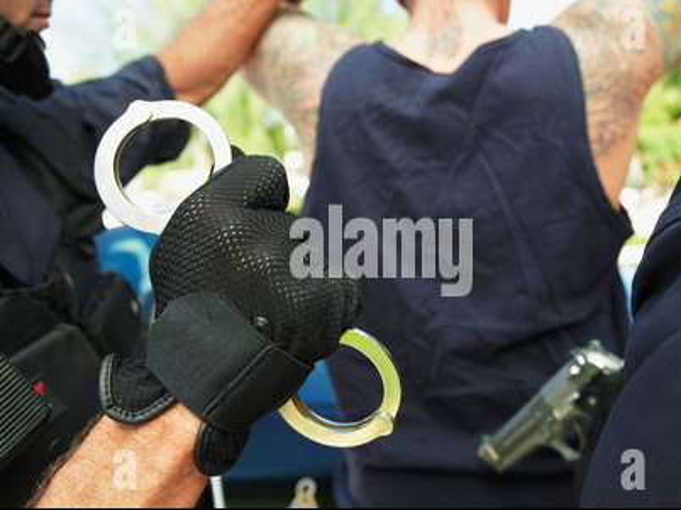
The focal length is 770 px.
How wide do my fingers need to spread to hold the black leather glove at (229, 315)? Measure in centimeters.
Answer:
Maybe 11.5 cm.
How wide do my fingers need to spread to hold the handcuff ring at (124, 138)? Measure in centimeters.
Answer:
Maybe 8.0 cm.
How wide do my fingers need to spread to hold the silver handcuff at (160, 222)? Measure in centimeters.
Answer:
Maybe 6.7 cm.
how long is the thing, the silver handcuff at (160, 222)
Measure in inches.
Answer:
Roughly 9.9 in at its longest.
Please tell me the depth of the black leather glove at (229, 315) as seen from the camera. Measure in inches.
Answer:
18.4 in.
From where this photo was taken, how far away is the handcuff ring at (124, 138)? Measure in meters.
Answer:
Estimated at 0.465 m.
